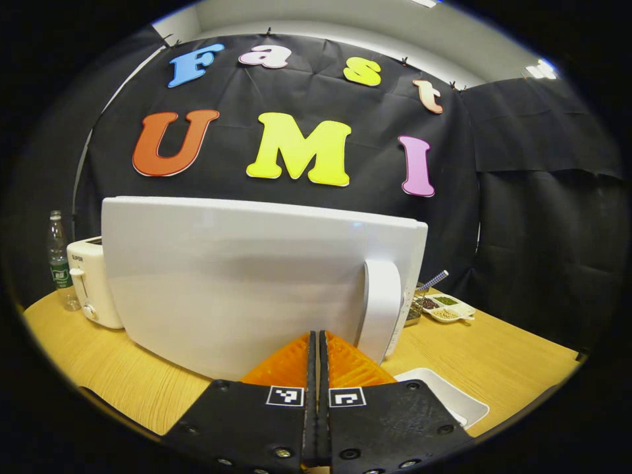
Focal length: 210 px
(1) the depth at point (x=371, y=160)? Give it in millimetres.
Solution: 677 millimetres.
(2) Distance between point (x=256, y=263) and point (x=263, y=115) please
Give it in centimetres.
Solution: 68 centimetres.
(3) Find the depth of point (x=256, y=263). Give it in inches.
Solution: 6 inches.
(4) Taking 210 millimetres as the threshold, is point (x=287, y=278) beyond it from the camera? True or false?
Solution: False.
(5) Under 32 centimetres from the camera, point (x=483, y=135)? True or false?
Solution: False.
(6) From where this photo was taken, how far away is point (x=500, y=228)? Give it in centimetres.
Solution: 66 centimetres.
